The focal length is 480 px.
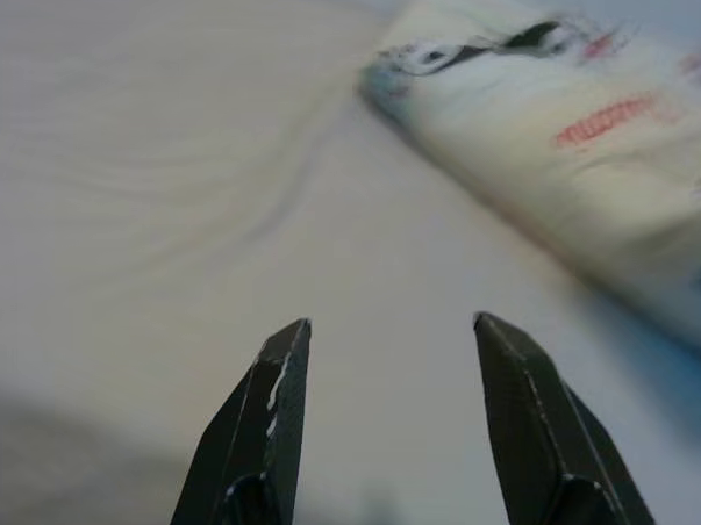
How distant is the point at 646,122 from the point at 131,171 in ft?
1.411

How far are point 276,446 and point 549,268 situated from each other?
0.354 m

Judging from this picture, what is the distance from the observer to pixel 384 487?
0.723ft

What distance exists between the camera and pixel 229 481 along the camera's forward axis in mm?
69

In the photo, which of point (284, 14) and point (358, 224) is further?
point (284, 14)

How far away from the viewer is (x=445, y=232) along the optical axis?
0.399 meters

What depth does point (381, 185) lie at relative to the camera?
1.442 ft

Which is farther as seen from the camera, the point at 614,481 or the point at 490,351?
the point at 490,351

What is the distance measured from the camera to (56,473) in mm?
222

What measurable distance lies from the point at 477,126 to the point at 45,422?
410 millimetres

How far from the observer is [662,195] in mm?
359

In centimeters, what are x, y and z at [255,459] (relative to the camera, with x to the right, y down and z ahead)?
(-1.4, 3.0, 7.2)

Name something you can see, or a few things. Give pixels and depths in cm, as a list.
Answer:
- printed quilt (584, 130): 39.8 cm

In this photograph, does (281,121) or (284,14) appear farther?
(284,14)

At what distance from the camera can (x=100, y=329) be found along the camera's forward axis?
266 millimetres

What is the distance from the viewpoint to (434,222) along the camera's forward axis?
40.8 centimetres

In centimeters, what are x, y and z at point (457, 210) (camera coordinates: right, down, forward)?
(9.6, -4.7, 42.9)

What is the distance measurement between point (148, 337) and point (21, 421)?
0.067 meters
